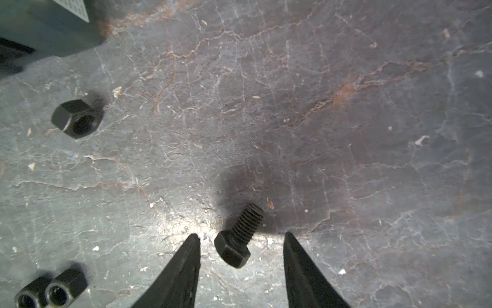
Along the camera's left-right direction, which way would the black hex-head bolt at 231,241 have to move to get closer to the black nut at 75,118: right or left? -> Left.
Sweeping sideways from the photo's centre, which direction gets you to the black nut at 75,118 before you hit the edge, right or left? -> Left.
